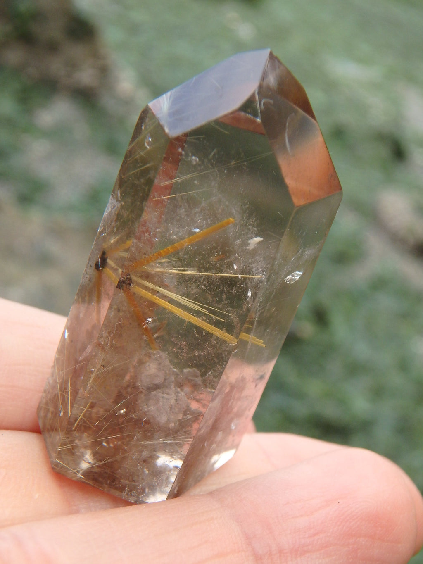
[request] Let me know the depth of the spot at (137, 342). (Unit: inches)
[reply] ~3.1 inches
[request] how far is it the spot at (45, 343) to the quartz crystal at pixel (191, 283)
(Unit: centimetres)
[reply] ~2.6 centimetres
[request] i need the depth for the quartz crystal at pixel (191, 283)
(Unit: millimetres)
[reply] ~78 millimetres
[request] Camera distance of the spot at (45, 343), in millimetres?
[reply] ~96 millimetres
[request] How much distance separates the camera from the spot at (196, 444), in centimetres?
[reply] ~8.3 centimetres
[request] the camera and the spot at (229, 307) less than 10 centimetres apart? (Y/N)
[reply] Y
